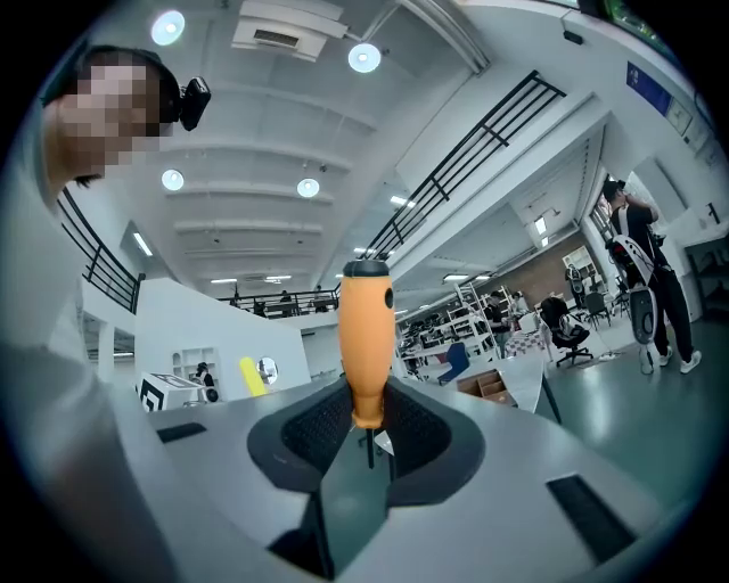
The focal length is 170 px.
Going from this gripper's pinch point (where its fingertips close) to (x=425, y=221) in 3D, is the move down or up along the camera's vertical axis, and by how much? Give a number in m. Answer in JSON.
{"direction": "up", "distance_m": 1.476}

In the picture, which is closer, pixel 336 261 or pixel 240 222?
pixel 240 222

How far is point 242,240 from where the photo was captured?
5.49 meters

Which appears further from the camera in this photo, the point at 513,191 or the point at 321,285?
the point at 321,285

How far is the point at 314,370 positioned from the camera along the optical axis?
5.51 meters

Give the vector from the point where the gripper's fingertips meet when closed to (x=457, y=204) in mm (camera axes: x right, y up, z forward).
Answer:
(1381, 1418, 2191)

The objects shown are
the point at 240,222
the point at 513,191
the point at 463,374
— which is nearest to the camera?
the point at 463,374

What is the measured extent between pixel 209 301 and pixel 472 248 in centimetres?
636.9

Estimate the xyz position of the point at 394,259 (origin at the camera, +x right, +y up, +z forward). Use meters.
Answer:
(0.567, 0.718, 3.545)

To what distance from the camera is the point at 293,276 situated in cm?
845.0

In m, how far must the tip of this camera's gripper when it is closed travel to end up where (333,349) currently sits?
6.43

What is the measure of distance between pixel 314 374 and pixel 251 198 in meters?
6.15

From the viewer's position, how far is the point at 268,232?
18.649 ft

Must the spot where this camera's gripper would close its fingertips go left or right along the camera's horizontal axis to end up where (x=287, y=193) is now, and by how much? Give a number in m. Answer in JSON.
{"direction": "left", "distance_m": 2.468}

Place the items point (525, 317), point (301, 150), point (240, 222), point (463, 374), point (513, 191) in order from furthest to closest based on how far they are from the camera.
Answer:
1. point (240, 222)
2. point (301, 150)
3. point (525, 317)
4. point (513, 191)
5. point (463, 374)

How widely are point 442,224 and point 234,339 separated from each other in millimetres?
4693

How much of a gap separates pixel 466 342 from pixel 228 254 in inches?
324.73

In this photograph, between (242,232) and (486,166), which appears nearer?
(486,166)

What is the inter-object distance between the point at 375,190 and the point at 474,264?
3.78m

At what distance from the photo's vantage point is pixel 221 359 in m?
2.81

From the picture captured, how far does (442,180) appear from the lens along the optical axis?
2719mm

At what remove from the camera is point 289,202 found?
201.09 inches

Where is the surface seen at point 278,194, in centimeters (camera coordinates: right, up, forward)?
(-274.1, 305.3, 452.8)

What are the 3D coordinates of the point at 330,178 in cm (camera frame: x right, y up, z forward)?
(-118.4, 371.4, 489.0)

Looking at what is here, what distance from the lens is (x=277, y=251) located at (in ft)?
21.77

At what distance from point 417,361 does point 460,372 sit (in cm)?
188.2

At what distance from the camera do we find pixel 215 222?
441.8cm
